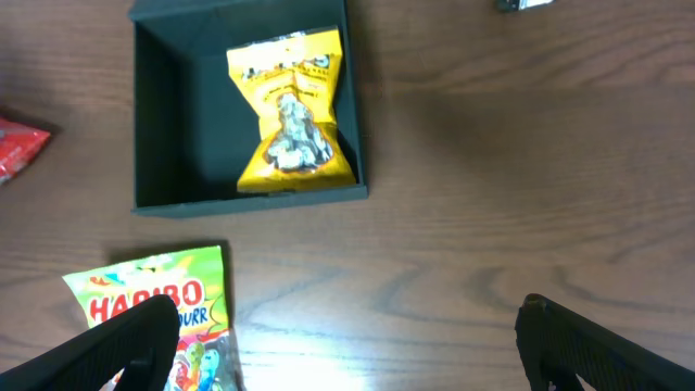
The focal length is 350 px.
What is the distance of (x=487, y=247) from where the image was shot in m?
0.342

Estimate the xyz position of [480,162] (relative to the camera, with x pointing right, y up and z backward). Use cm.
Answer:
(13.7, 3.2, -35.4)

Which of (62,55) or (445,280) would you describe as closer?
(445,280)

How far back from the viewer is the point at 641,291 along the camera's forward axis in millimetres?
326

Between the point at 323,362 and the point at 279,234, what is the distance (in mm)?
132

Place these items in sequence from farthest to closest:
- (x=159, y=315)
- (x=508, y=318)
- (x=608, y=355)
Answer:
1. (x=508, y=318)
2. (x=159, y=315)
3. (x=608, y=355)

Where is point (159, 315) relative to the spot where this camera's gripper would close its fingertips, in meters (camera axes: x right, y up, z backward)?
(-0.046, 0.004, 0.007)

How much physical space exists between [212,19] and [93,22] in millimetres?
196

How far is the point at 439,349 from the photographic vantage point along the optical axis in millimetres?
333

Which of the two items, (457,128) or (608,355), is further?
(457,128)

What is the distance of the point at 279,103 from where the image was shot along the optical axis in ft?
1.092

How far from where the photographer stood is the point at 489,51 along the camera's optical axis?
1.210 feet

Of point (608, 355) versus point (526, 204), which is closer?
point (608, 355)

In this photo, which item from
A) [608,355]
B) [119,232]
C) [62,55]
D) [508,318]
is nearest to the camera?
[608,355]

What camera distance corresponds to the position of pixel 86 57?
406 mm

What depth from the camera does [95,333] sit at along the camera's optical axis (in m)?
0.070

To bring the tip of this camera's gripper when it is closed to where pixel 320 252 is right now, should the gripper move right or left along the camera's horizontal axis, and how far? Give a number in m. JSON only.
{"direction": "left", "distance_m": 0.023}

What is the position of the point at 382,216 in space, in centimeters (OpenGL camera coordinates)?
(3.9, -2.3, -35.5)

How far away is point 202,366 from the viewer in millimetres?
327

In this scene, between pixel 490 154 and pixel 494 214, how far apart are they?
0.060 meters

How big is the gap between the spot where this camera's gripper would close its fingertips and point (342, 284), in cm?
26.0

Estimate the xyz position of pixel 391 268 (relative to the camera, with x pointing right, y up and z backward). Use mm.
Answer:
(46, -74, -347)

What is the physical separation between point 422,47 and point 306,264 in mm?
259

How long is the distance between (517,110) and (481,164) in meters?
0.068

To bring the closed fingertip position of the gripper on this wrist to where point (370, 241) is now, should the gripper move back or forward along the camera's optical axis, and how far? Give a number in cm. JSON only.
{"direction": "forward", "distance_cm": 25.7}

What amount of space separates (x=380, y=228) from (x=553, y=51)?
0.258 metres

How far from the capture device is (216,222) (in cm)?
36.7
